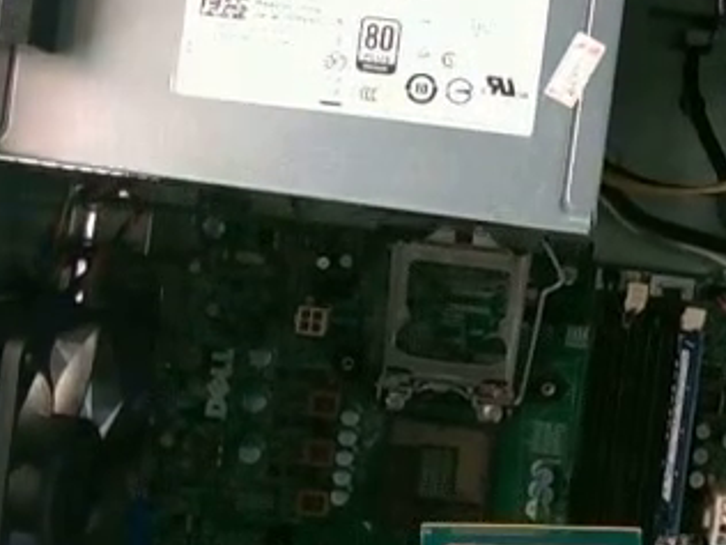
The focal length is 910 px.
1. Depth reading at the socket near x=453, y=306?
(a) 193 millimetres
(b) 596 millimetres
(c) 339 millimetres
c
2. What depth does the camera see the point at x=249, y=182 at?
(a) 469 millimetres
(b) 307 millimetres
(c) 201 millimetres
(d) 131 millimetres
c
3. What is the depth value of the point at x=187, y=366?
(a) 691 millimetres
(b) 178 millimetres
(c) 351 millimetres
(d) 1359 millimetres
c
4. Which of the point at x=33, y=477 or the point at x=44, y=267 is the shorter distance from the camera?
(a) the point at x=33, y=477
(b) the point at x=44, y=267
a
5. The point at x=635, y=525 closer than the point at x=12, y=401?
(a) Yes
(b) No
b
6. Let me know the depth of the point at x=377, y=35.
(a) 54 millimetres
(b) 103 millimetres
(c) 29 millimetres
(d) 196 millimetres
d
7. Based on this photo, what's the distance between the point at x=33, y=477 and the socket near x=453, y=306?
(a) 85 millimetres
(b) 158 millimetres
b
